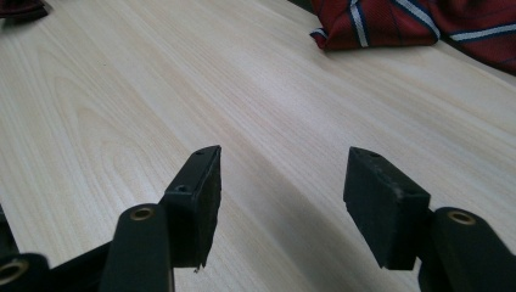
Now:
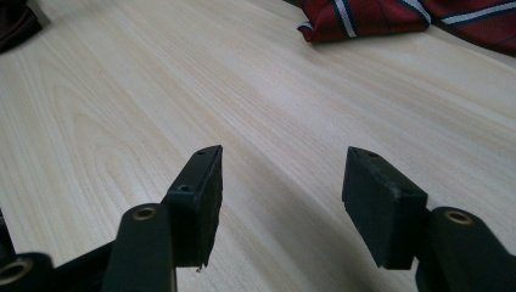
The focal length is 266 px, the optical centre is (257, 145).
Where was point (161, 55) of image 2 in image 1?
[169, 52]
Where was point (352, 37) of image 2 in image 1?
[364, 46]
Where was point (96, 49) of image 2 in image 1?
[100, 41]
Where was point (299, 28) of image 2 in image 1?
[312, 34]
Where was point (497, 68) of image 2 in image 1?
[499, 86]
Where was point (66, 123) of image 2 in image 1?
[69, 117]
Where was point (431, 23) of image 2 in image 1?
[440, 39]
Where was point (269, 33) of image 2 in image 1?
[281, 37]
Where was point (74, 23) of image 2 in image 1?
[76, 12]
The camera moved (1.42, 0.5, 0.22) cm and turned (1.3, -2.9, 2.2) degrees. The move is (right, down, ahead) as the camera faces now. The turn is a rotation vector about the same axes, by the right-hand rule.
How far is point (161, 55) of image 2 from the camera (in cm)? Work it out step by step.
Same point in image 1: (169, 52)
Lens distortion: small
Without the rotation = (169, 52) rotated by (-1.3, 2.9, -2.2) degrees = (181, 63)
Disparity in x = 181 − 161 = 20 px
Pixels from centre = 181 − 257 = -76 px
Depth = (focal length × move right − pixels from centre × move ahead) / disparity = (266 × 1.42 − (-76) × 0.22) / 20 = (377.72 − (-16.72)) / 20 = 394.44 / 20 = 19.7 cm
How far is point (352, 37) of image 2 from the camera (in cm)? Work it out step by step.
Same point in image 1: (364, 46)
Lens distortion: small
Without the rotation = (364, 46) rotated by (-1.3, 2.9, -2.2) degrees = (375, 46)
Disparity in x = 375 − 352 = 23 px
Pixels from centre = 375 − 257 = 118 px
Depth = (focal length × move right − pixels from centre × move ahead) / disparity = (266 × 1.42 − 118 × 0.22) / 23 = (377.72 − 25.96) / 23 = 351.76 / 23 = 15.3 cm
